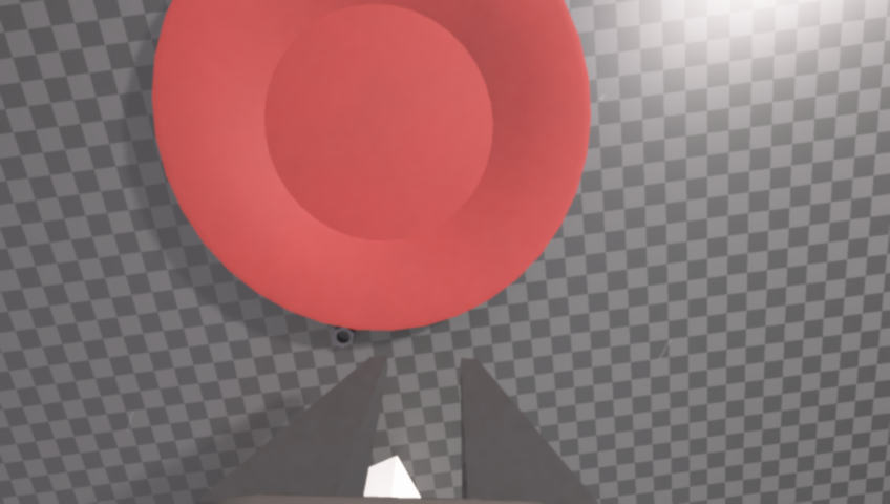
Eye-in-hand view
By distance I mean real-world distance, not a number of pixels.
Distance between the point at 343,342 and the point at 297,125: 10 centimeters
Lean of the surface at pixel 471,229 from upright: 66 degrees
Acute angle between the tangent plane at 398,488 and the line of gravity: 1 degree
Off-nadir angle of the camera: 12 degrees
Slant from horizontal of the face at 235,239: 21 degrees
